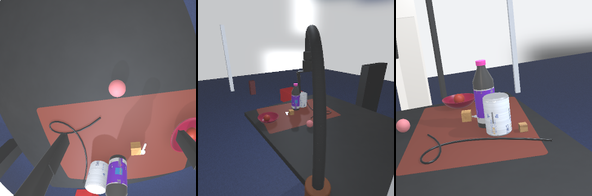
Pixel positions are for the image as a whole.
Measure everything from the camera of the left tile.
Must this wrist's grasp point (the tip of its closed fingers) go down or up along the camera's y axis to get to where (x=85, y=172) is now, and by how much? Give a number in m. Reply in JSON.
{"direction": "down", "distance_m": 0.273}

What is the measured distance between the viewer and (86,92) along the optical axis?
13.55 inches

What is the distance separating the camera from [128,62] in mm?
299

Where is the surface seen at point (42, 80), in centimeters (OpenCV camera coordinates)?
(-17.3, -5.2, 35.9)

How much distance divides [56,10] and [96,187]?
0.541m

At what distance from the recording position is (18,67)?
14.27 inches

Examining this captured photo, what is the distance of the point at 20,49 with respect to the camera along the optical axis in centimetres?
34.1

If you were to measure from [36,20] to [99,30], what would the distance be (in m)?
0.210

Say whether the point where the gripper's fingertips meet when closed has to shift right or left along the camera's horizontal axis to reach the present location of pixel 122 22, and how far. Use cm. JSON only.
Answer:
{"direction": "right", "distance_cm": 3.4}

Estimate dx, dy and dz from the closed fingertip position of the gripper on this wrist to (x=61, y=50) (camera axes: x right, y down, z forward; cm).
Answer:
(-12.8, -16.8, 21.4)

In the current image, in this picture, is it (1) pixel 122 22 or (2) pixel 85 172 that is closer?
(1) pixel 122 22

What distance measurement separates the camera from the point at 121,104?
0.337 meters

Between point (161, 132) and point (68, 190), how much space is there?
2058mm

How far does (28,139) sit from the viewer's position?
46.0 cm

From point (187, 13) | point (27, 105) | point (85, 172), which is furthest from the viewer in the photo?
point (85, 172)

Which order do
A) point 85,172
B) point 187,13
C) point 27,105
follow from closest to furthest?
point 187,13 → point 27,105 → point 85,172

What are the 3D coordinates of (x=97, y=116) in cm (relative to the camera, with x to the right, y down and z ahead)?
(-0.3, 5.3, 36.1)

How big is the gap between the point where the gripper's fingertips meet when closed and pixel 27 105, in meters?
0.406

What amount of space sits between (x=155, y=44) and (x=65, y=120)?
1.134 feet

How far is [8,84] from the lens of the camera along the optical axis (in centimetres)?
39.2

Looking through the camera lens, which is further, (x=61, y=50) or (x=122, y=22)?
(x=61, y=50)

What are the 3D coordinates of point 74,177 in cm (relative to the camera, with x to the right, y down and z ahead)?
(-12.2, 36.5, 48.8)

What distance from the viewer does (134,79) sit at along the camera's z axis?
0.309 metres

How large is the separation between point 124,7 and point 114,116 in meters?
0.302

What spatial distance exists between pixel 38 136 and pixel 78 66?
318 millimetres

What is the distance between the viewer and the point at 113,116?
352 millimetres
